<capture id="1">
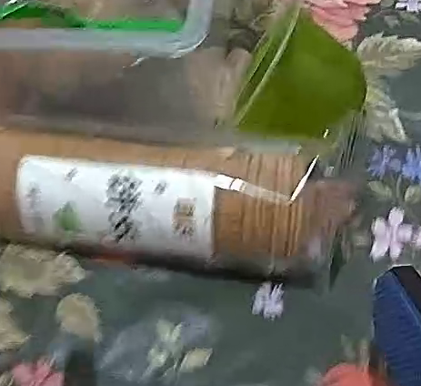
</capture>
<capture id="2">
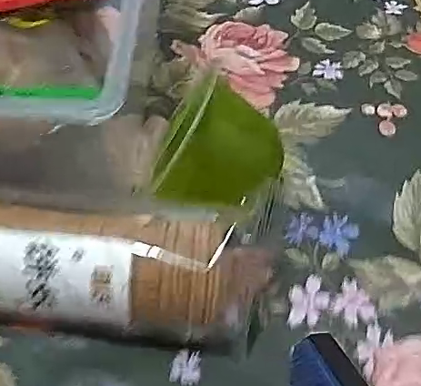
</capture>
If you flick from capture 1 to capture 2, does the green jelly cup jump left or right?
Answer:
Left
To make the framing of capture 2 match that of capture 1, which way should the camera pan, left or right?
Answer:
Left
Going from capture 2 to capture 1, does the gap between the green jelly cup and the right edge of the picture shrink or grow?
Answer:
Shrink
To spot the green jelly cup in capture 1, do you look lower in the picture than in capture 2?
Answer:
No
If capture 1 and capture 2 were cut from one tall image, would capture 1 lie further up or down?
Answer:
Down
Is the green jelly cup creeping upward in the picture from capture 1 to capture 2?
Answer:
No
